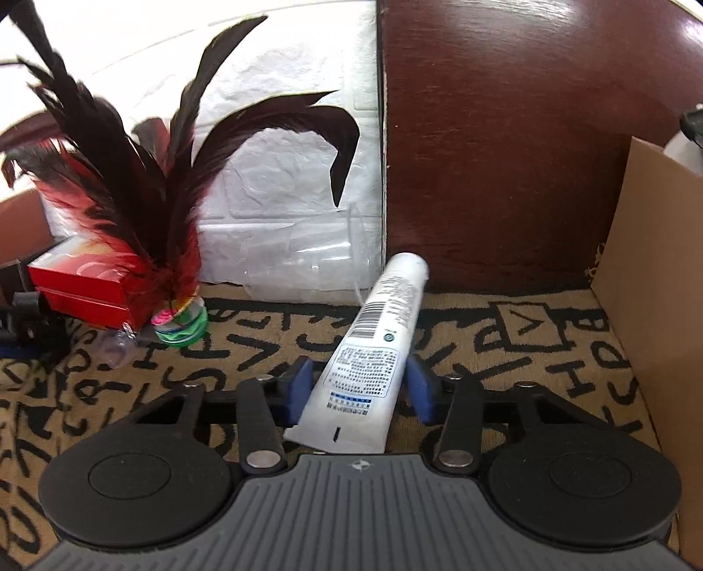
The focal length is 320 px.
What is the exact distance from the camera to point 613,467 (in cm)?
4.3

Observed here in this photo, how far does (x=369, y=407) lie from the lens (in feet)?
0.422

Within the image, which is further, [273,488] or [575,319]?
[575,319]

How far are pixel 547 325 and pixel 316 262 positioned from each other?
0.528ft

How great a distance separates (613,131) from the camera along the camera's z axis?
5.76 inches

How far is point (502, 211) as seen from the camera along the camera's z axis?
0.628 feet

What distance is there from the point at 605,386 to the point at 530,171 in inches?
5.27

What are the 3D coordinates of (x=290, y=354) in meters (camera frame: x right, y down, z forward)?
(-0.038, 0.038, 0.175)

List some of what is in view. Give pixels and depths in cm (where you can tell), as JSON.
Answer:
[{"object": "feather shuttlecock", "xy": [176, 316], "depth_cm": 17.4}, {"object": "white tube", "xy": [374, 352]}, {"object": "cardboard box", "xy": [650, 286]}, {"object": "dark wooden panel", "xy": [505, 154], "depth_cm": 17.2}]

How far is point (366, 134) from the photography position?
19.4 centimetres

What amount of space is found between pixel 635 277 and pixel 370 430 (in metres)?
0.177

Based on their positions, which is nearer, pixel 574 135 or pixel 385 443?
pixel 385 443

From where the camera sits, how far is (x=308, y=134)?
19.7 centimetres

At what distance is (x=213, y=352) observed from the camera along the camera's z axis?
179 mm

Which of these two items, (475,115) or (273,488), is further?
(475,115)

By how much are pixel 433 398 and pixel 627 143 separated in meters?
0.206

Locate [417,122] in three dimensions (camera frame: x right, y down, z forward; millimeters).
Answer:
(33, -93, 172)

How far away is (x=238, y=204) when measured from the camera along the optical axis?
0.750 feet
